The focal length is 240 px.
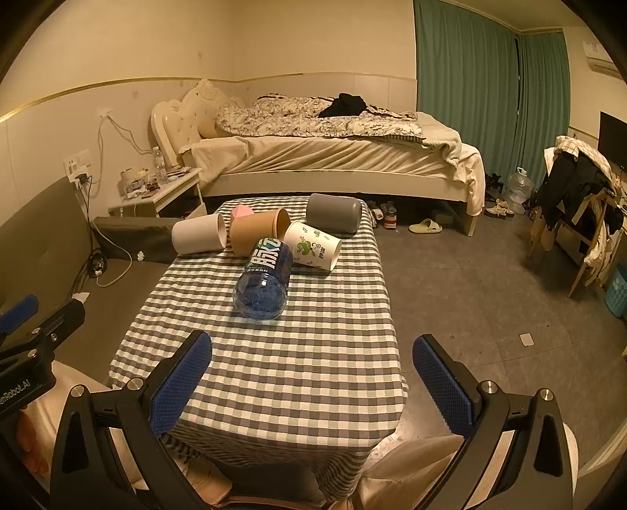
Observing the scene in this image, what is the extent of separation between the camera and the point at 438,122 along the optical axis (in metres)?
1.57

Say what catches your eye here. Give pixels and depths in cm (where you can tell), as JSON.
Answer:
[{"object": "blue clear plastic cup", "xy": [263, 283]}, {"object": "white cup", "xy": [198, 235], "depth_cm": 41.2}, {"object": "brown paper cup", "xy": [255, 234], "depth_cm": 37.6}, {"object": "grey cup", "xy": [333, 214], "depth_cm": 45.8}, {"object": "checked cloth", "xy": [282, 373], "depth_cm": 25.3}, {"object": "pink box", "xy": [242, 213]}]

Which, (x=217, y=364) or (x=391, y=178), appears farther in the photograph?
(x=391, y=178)

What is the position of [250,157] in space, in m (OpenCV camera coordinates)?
(-0.374, -0.625, 1.302)

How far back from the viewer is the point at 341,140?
1212mm

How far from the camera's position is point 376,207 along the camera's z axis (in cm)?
148.6

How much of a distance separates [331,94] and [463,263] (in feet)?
7.29

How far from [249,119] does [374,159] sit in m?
0.93

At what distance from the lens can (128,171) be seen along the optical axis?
926 mm

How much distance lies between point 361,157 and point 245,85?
203.7cm

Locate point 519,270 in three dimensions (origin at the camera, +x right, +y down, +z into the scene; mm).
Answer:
(1316, 44, 1129)

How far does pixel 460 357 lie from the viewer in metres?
0.76

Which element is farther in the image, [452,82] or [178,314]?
[452,82]

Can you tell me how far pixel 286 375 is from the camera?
250 mm

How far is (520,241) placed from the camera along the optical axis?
1.40m

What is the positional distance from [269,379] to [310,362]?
2.01 inches

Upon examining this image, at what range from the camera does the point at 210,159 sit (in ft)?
4.31

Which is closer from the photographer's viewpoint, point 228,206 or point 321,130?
point 228,206
